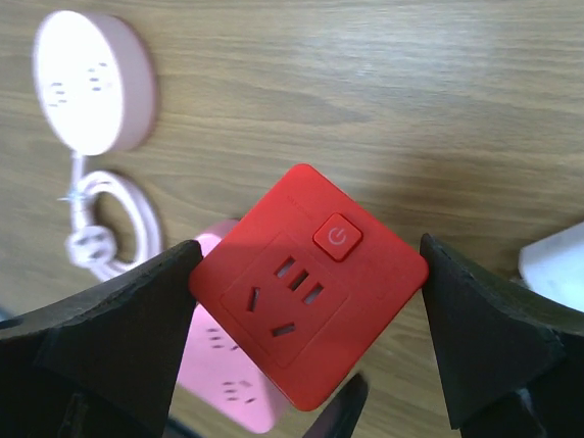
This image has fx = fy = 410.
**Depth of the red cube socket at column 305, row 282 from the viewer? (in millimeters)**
Approximately 127 millimeters.

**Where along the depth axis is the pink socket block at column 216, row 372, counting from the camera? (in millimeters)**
Maybe 280 millimeters.

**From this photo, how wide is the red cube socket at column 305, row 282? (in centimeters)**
5.8 centimeters, roughly.

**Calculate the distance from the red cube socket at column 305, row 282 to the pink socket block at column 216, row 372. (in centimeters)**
The distance is about 19.4 centimeters.

